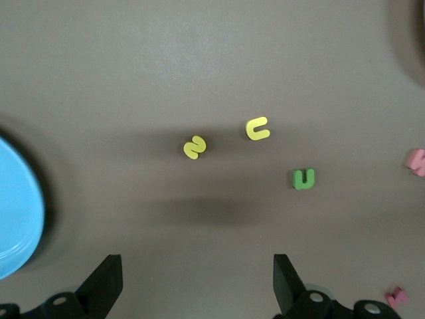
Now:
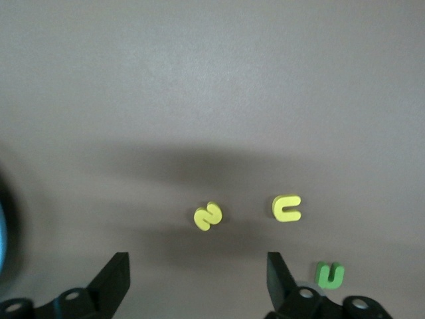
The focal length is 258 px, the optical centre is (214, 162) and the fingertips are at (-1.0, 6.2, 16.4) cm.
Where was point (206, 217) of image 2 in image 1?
[193, 147]
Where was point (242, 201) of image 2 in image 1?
[220, 129]
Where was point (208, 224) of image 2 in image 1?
[196, 153]
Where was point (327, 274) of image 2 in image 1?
[300, 177]
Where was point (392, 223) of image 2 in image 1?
[348, 126]
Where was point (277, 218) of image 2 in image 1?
[251, 138]
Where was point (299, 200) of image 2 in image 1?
[266, 119]
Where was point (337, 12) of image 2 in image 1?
out of view
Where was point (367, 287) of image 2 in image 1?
[336, 183]
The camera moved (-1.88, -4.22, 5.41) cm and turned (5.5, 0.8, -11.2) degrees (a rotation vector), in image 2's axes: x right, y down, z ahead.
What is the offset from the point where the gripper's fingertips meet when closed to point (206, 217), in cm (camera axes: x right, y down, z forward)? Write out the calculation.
Same point in image 1: (193, 147)
Lens distortion: small
Corrected for the turn = (193, 147) rotated by (-5.5, -0.8, 11.2) degrees = (190, 167)
Shift in y = 167 − 217 = -50 px
Pixels from centre = 167 − 162 = 5 px
Depth = (focal length × move down − pixels from centre × move ahead) ÷ shift = (258 × (-4.22) − 5 × 5.41) ÷ (-50) = (-1088.76 − 27.05) ÷ (-50) = -1115.81 ÷ (-50) = 22.3 cm
Right of the camera = (x − centre x) × depth ÷ focal length = (206 − 214) × 22.3 ÷ 258 = -0.7 cm
Down from the camera = (y − centre y) × depth ÷ focal length = (217 − 162) × 22.3 ÷ 258 = 4.8 cm
Offset = (right, down, depth) − fingertips = (-0.7, 4.8, 22.3) − (-1.0, 6.2, 16.4) = (0.3, -1.4, 5.9) cm
Between the fingers? no
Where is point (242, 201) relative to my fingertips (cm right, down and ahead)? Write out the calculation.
Same point in image 1: (220, 129)
Lens distortion: small
Corrected for the turn = (220, 129) rotated by (-5.5, -0.8, 11.2) degrees = (220, 155)
Shift in y = 155 − 201 = -46 px
Pixels from centre = 155 − 162 = -7 px
Depth = (focal length × move down − pixels from centre × move ahead) ÷ shift = (258 × (-4.22) − (-7) × 5.41) ÷ (-46) = (-1088.76 − (-37.87)) ÷ (-46) = -1050.89 ÷ (-46) = 22.8 cm
Right of the camera = (x − centre x) × depth ÷ focal length = (242 − 214) × 22.8 ÷ 258 = 2.5 cm
Down from the camera = (y − centre y) × depth ÷ focal length = (201 − 162) × 22.8 ÷ 258 = 3.4 cm
Offset = (right, down, depth) − fingertips = (2.5, 3.4, 22.8) − (-1.0, 6.2, 16.4) = (3.5, -2.8, 6.4) cm
Between the fingers? no
